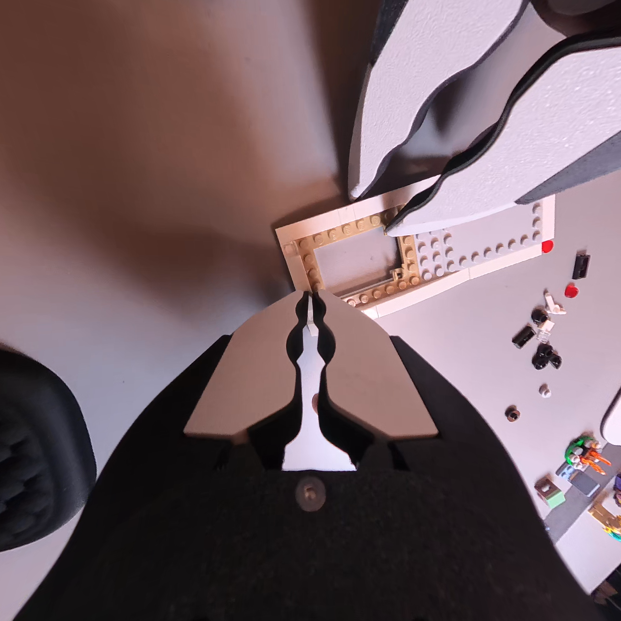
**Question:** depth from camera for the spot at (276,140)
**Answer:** approx. 12.6 cm

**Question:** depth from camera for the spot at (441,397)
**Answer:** approx. 7.3 cm

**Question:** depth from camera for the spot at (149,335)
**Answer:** approx. 14.5 cm

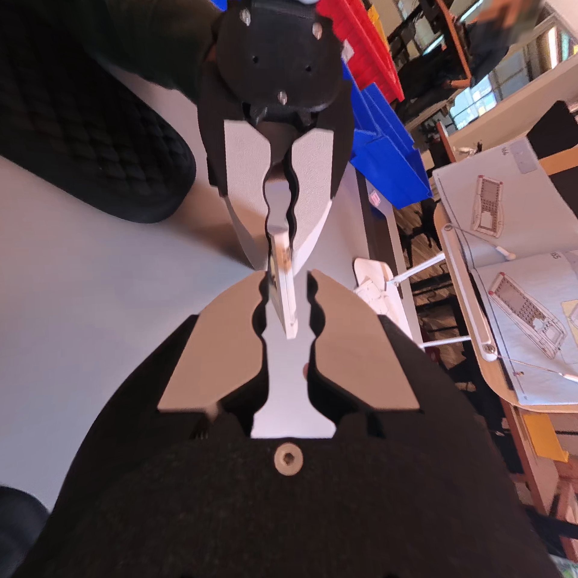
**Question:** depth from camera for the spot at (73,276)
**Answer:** approx. 17.6 cm

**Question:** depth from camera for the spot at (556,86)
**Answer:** approx. 347.6 cm

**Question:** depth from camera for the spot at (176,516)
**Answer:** approx. 4.2 cm

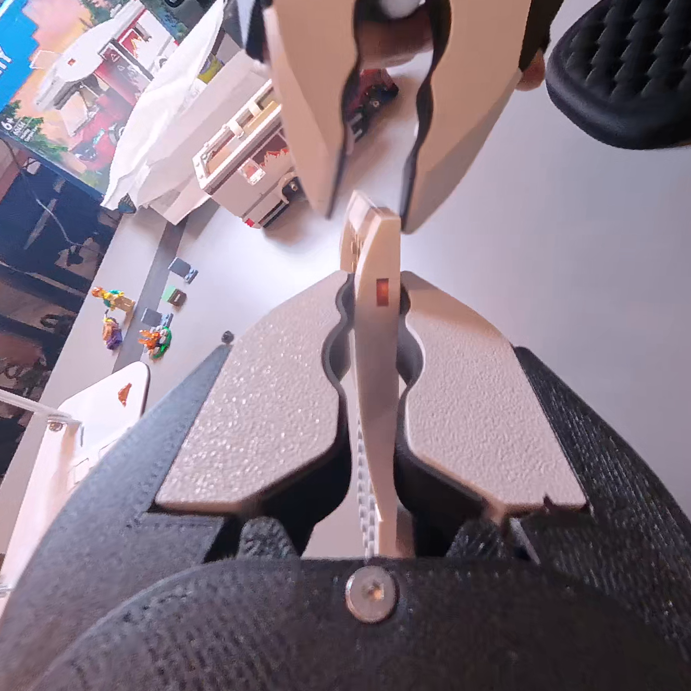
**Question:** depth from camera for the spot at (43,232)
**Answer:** approx. 187.6 cm

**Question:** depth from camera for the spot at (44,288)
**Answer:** approx. 181.4 cm

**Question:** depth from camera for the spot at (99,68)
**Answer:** approx. 52.9 cm

